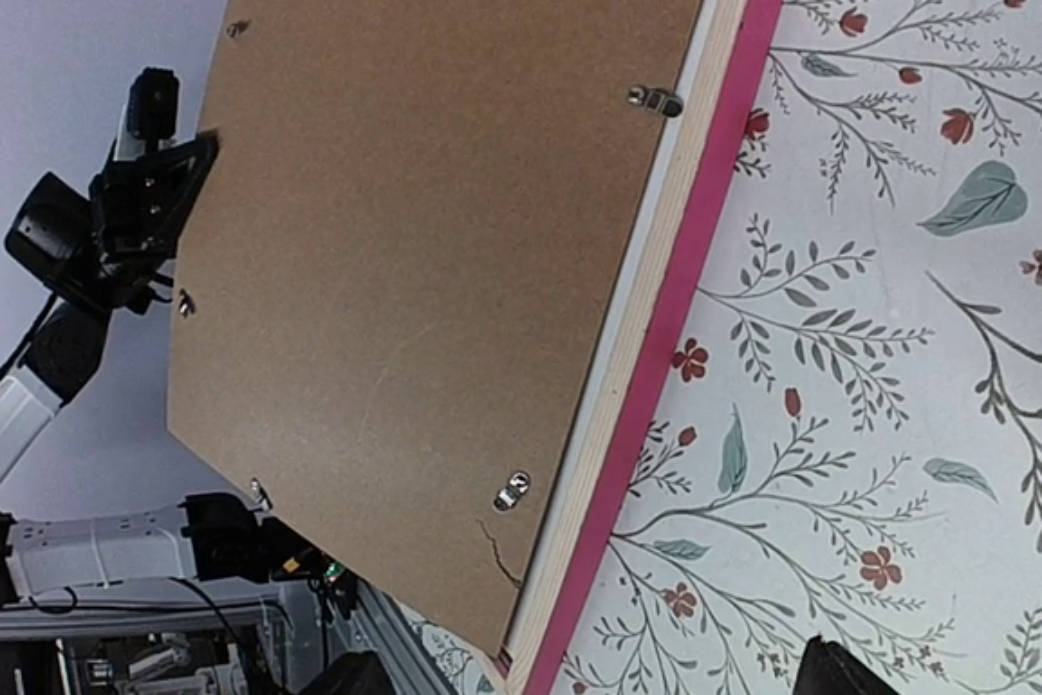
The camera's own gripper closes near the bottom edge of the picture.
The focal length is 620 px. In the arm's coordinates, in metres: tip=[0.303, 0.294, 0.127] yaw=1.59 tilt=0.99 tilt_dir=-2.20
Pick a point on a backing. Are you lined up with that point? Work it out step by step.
Backing: pixel (434, 212)
Going straight down, the gripper lands at: (887, 554)
Offset right in the image ≈ -0.163 m
Offset up in the image ≈ 0.140 m
Image right, in the arm's axes = (cos(yaw), sin(yaw)) = (cos(1.59), sin(1.59)) = (-0.019, 1.000)
Image up, in the arm's axes = (-sin(yaw), cos(yaw)) = (-1.000, -0.019)
Move = offset right * image right + offset up * image up = -0.163 * (-0.019, 1.000) + 0.140 * (-1.000, -0.019) = (-0.137, -0.166) m
Goal = tip + move = (0.303, 0.294) + (-0.137, -0.166) = (0.166, 0.128) m
Length of the move = sqrt((-0.137)^2 + (-0.166)^2) = 0.215 m
Lined up (within 0.02 m)? 0.215 >= 0.02, so no
